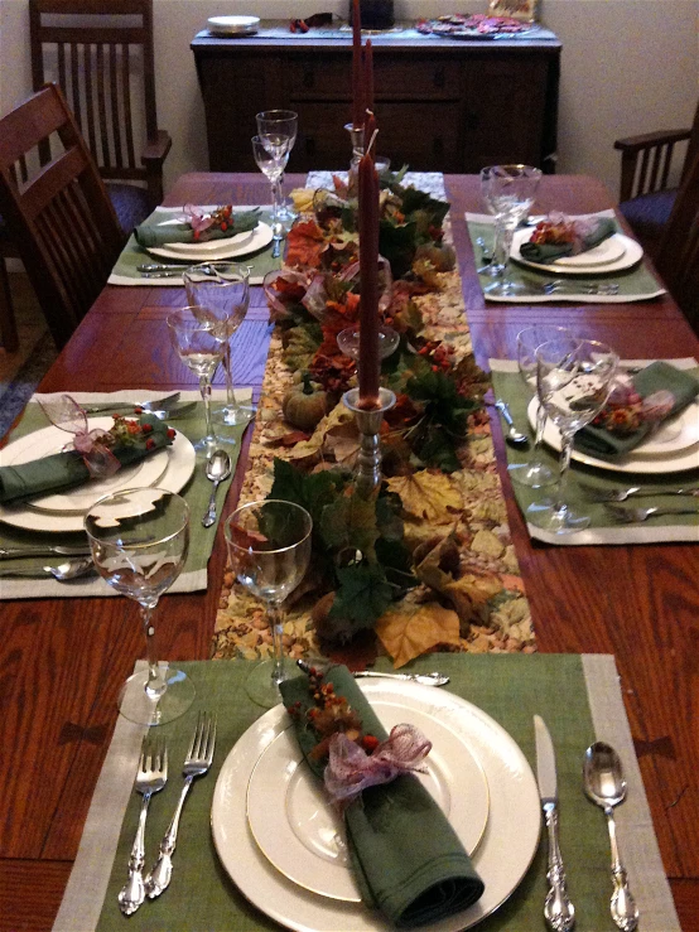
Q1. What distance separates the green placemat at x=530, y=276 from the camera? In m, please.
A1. 2.11

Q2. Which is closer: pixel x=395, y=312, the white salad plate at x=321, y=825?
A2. white salad plate at x=321, y=825

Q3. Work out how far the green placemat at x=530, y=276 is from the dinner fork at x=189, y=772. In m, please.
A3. 1.20

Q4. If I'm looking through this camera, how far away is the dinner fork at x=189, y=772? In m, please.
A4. 1.15

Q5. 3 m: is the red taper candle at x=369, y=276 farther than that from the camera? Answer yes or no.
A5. No

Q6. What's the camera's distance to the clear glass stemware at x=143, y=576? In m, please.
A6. 1.22

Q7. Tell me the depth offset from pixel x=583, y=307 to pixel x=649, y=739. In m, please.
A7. -0.81

